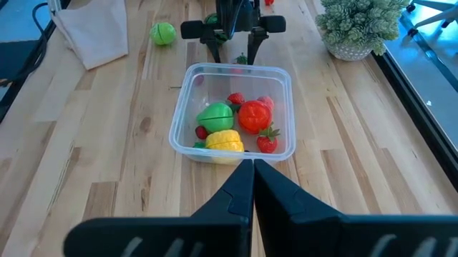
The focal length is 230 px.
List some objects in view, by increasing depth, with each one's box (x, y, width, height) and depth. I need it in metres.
1. yellow toy corn: [205, 130, 39, 22]; 0.334 m
2. green toy pepper: [197, 103, 37, 30]; 0.351 m
3. red strawberry: [256, 126, 24, 27]; 0.360 m
4. red toy tomato: [238, 101, 34, 33]; 0.364 m
5. red strawberry: [195, 126, 13, 14]; 0.366 m
6. red strawberry: [257, 96, 17, 15]; 0.401 m
7. clear plastic container: [169, 63, 127, 102]; 0.407 m
8. potted succulent plant: [316, 0, 93, 61]; 0.408 m
9. red strawberry: [227, 92, 18, 12]; 0.408 m
10. green toy vegetable: [150, 22, 26, 23]; 0.492 m
11. white cloth: [52, 0, 76, 69]; 0.530 m

